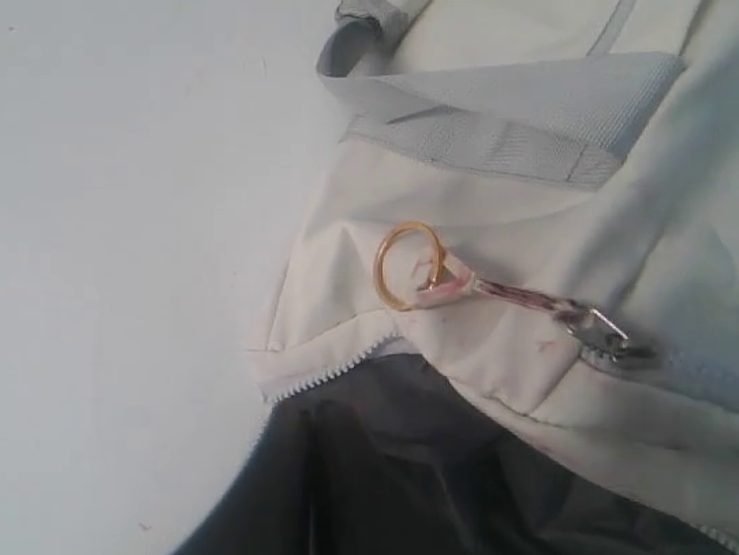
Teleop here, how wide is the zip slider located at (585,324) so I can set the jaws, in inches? 0.4 in.
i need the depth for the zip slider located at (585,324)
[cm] 19.8 cm.
